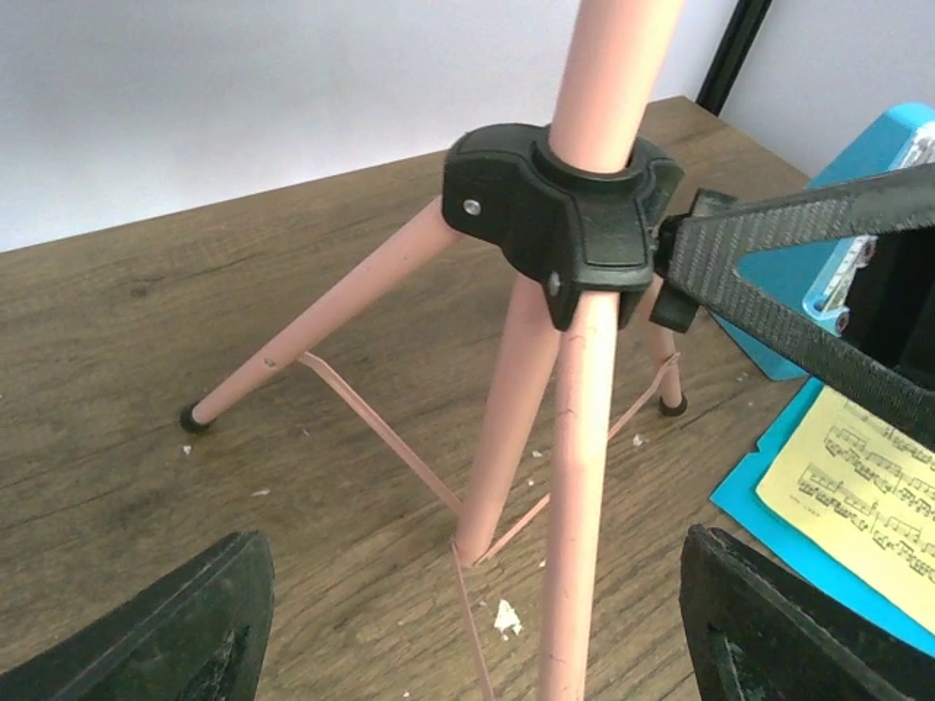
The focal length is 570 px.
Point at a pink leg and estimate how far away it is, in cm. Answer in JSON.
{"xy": [531, 336], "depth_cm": 18.6}
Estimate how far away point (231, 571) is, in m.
0.079
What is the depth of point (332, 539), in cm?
34.4
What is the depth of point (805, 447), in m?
0.424
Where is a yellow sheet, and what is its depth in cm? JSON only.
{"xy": [849, 481], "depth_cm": 41.0}
